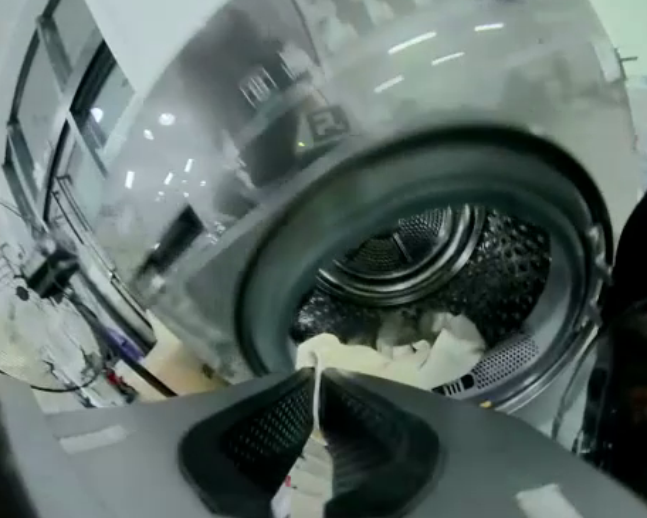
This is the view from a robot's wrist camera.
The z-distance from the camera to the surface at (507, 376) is 252mm.
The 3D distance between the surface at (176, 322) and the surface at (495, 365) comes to 469mm.
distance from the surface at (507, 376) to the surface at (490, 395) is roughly 43mm
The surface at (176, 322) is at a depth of 236mm.
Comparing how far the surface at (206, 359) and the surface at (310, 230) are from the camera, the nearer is the surface at (310, 230).
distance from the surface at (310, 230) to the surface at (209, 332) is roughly 186mm
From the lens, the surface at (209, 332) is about 232mm away.
